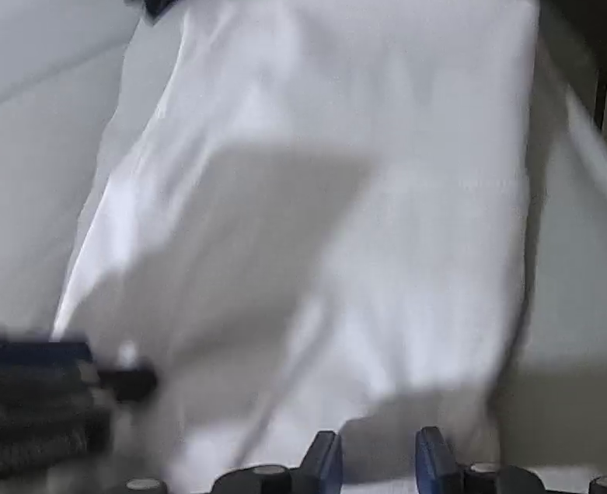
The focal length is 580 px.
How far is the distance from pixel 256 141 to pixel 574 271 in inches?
5.31

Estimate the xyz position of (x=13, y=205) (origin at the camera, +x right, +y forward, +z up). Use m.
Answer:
(-0.249, 0.450, 0.040)

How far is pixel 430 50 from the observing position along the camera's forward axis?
0.24 metres

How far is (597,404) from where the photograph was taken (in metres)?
0.14

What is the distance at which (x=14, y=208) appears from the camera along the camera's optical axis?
0.45 metres

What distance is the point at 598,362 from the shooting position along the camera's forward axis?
14.8cm

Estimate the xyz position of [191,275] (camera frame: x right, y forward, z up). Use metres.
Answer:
(-0.042, 0.214, -0.010)

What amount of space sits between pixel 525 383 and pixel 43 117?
536 millimetres

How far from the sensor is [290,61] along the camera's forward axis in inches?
10.28

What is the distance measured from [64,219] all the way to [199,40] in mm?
185

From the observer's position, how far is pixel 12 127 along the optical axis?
1.811 ft

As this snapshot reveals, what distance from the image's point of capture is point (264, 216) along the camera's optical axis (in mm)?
217

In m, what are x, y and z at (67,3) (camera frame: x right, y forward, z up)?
(-0.273, 0.578, 0.279)

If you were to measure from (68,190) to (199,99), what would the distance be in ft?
0.72

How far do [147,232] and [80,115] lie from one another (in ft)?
1.13

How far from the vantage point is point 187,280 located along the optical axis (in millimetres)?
213

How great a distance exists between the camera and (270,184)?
0.22 m
